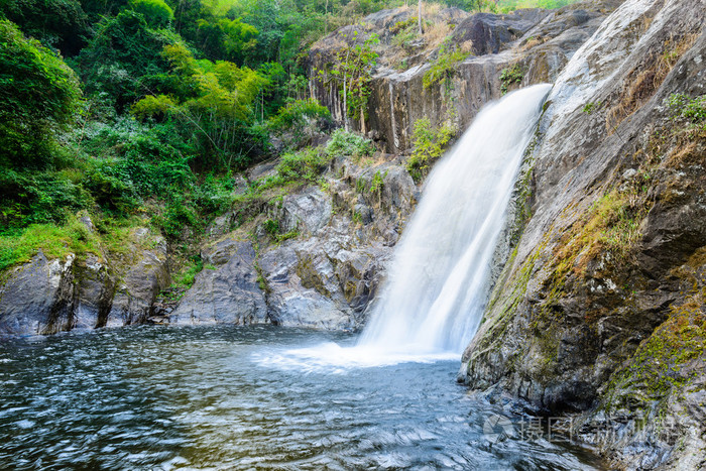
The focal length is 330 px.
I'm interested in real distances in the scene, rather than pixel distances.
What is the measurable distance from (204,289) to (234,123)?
11.2 meters

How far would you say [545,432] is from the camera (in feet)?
10.7

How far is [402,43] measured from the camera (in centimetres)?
2030

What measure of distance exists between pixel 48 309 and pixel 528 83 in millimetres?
16515

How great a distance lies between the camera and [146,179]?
15.5m

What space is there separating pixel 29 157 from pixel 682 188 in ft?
50.8

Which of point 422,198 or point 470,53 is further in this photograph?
point 470,53

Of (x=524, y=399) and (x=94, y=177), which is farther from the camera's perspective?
(x=94, y=177)

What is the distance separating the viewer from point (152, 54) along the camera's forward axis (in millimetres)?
21250

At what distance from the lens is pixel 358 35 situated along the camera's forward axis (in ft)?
74.2

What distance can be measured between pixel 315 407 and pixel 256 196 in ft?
46.1

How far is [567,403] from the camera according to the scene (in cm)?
338

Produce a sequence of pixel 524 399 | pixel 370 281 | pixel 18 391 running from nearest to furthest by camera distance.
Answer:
pixel 524 399 → pixel 18 391 → pixel 370 281

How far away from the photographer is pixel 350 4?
28.7m

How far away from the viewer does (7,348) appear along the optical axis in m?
6.80

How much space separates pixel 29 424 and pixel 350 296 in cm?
881

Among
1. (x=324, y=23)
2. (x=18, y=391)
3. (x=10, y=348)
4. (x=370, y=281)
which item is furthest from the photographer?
(x=324, y=23)

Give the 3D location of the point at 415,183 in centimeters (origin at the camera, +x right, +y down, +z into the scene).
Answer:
(243, -205, 1308)

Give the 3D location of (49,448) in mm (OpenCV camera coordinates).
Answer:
(-2722, 1911, 3002)

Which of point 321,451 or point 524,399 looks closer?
point 321,451

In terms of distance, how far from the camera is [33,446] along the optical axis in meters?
3.03

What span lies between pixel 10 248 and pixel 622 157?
13287mm

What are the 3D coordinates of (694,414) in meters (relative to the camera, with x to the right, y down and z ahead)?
(2.31, 1.21, 2.26)
